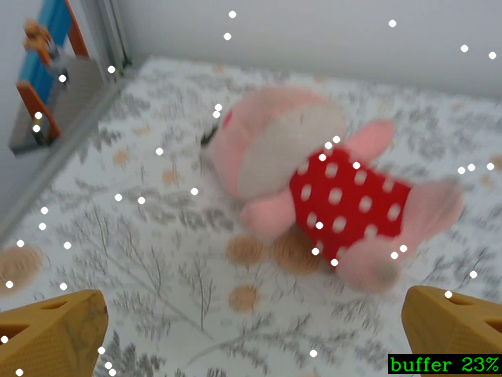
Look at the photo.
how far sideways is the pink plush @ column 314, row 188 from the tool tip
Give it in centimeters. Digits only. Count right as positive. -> +4.3
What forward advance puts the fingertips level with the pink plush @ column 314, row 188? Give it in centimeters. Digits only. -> 12.7
